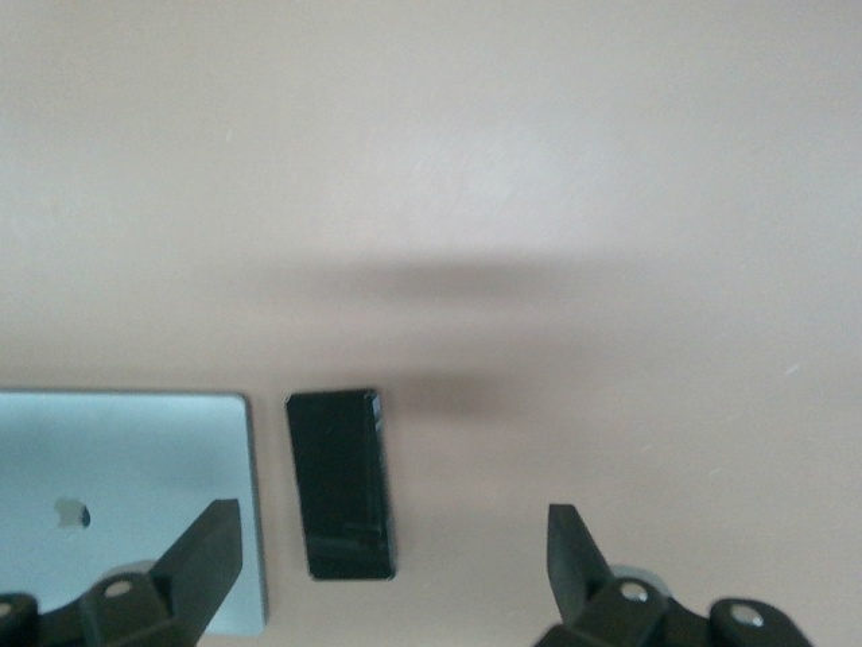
For my lab report, what is the width of the phone near x=340, y=480?
7.2 centimeters

The laptop near x=128, y=500 — depth?
42.4 centimeters

